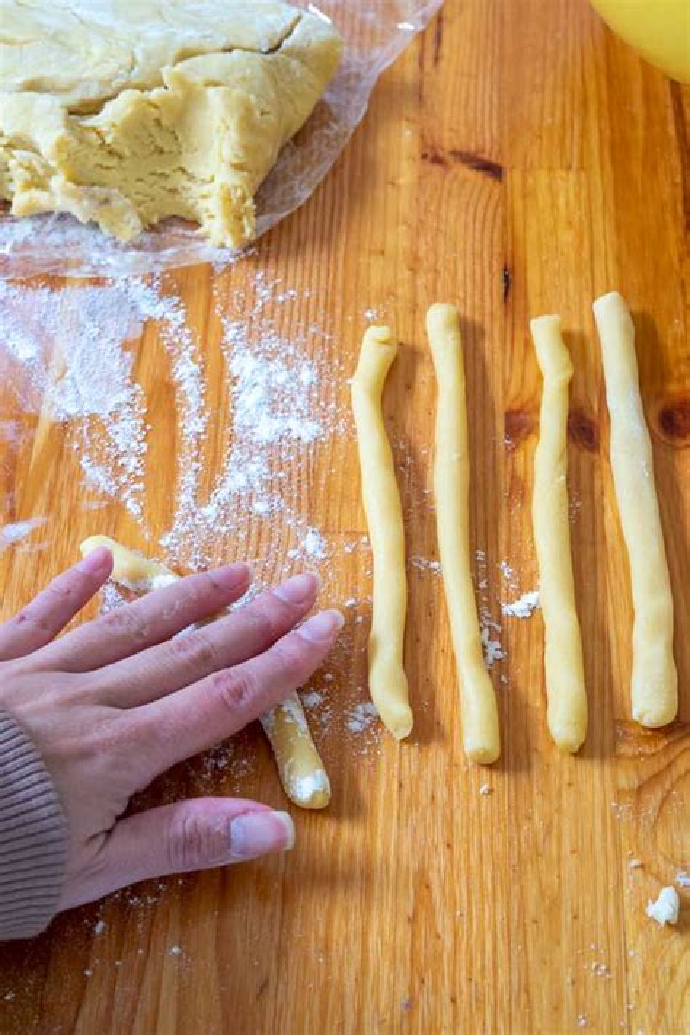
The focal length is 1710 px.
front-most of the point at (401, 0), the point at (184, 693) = point at (184, 693)
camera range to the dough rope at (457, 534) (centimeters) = 53
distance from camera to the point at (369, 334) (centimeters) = 57
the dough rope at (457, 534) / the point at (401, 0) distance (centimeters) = 25
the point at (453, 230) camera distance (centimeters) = 61
